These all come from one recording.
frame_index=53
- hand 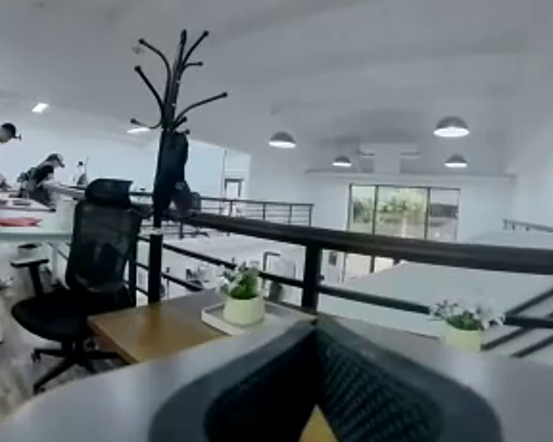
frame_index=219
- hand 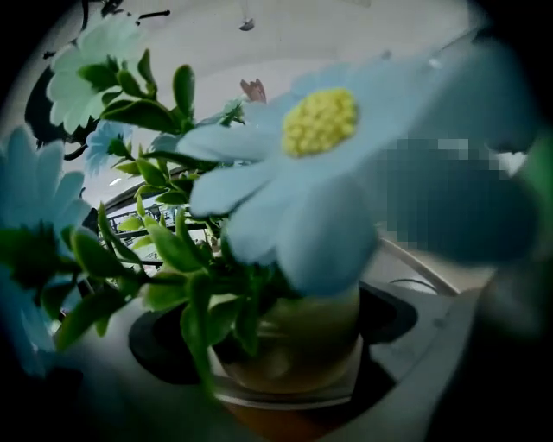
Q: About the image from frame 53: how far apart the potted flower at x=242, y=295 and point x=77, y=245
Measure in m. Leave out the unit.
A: 1.42
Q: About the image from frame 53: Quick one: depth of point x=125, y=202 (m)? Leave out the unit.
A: 1.69
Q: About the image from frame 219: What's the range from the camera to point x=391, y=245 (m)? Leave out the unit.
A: 0.20
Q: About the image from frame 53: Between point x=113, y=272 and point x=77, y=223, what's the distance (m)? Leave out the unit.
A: 0.43
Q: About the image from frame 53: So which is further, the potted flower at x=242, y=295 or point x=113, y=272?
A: point x=113, y=272
